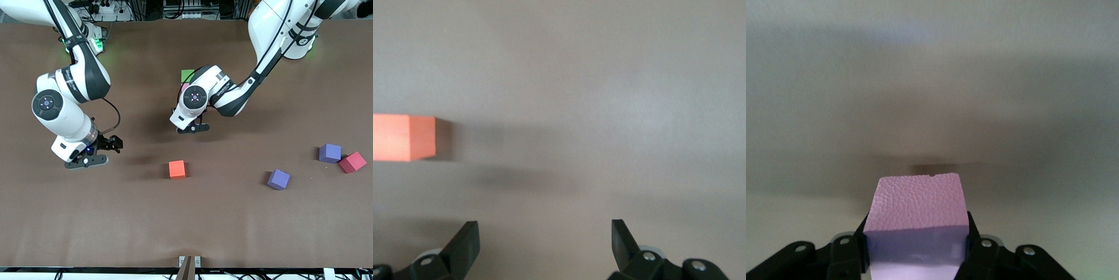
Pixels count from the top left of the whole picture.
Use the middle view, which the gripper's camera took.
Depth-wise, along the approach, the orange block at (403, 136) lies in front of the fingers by 14.4cm.
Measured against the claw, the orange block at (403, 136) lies left.
